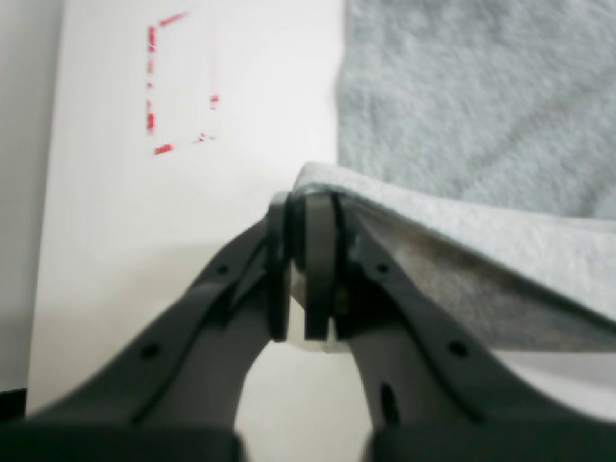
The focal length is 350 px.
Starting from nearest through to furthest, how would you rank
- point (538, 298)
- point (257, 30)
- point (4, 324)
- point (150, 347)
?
point (150, 347) < point (538, 298) < point (257, 30) < point (4, 324)

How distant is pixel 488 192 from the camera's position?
22.3cm

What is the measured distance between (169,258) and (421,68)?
25.5cm

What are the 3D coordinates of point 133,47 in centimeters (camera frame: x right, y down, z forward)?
(-19.5, -20.5, 39.0)

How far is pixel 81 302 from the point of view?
332 millimetres

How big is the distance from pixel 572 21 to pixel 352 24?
0.507ft

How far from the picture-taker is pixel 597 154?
206mm

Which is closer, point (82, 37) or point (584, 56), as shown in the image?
point (584, 56)

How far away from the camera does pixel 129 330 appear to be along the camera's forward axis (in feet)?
0.999

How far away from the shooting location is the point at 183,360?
61mm

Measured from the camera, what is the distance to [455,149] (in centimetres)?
23.8

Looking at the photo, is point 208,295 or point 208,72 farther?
point 208,72

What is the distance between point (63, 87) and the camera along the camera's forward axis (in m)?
0.429

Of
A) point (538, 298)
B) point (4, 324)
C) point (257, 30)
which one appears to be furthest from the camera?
point (4, 324)

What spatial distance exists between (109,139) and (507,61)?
37.1 cm

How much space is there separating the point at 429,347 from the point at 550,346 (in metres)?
0.170

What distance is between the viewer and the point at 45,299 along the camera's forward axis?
1.149ft

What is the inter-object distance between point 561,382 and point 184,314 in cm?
20.7

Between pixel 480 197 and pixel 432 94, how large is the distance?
0.085 metres

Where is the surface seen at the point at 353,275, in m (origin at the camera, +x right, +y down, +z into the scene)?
(0.012, 0.012, 0.091)

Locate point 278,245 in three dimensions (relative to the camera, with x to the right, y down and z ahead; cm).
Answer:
(-0.8, 0.4, 9.4)

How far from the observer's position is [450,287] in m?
0.193

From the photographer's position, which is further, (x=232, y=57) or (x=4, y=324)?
(x=4, y=324)
